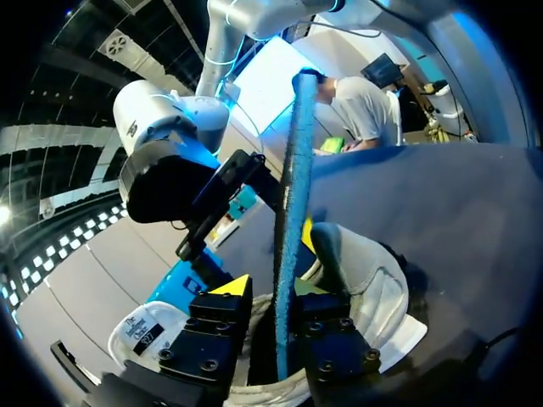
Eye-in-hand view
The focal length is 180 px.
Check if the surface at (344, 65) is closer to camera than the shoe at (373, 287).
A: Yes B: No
B
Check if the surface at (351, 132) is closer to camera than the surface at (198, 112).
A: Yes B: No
B
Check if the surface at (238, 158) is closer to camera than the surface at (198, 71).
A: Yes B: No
A
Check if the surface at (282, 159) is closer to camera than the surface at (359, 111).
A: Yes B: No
B
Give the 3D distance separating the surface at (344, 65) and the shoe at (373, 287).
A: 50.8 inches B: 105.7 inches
B
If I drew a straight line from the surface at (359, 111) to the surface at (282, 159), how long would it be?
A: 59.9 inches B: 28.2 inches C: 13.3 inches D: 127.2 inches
A
